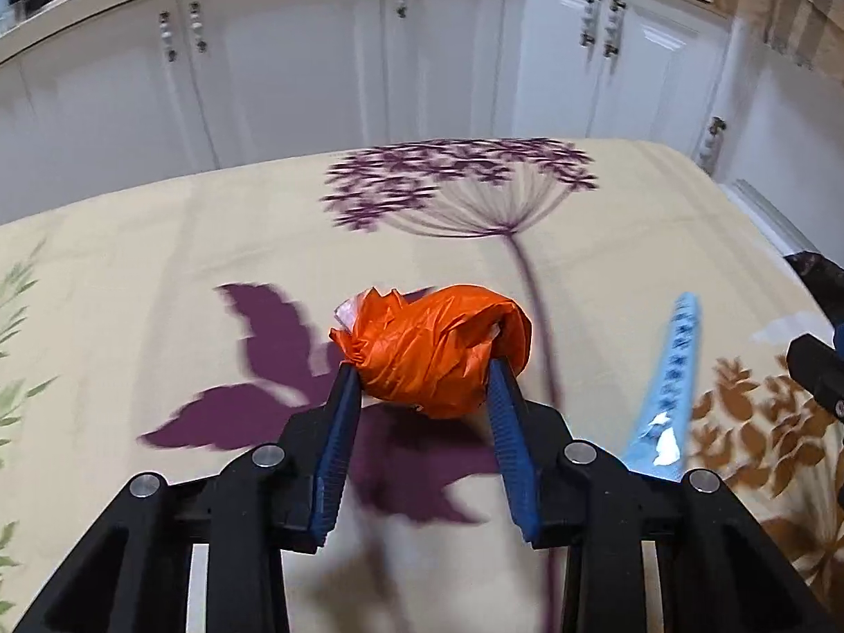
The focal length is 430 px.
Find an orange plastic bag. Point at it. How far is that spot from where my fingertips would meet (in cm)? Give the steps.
Where the fingertips would meet: pixel (421, 379), depth ~ 13.1 cm
Orange plastic bag: pixel (422, 352), depth ~ 10.8 cm
Ahead = object depth - fingertip depth = 10.8 - 13.1 = -2.3 cm
Right of the fingertips ~ 0.0 cm
Down from the fingertips ~ -1.3 cm
Straight-line distance = sqrt(ahead**2 + right**2 + down**2) = sqrt((-2.3)**2 + 0.0**2 + (-1.3)**2) = 2.6 cm
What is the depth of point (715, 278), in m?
0.186
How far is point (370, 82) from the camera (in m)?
0.927
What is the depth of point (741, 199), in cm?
49.0
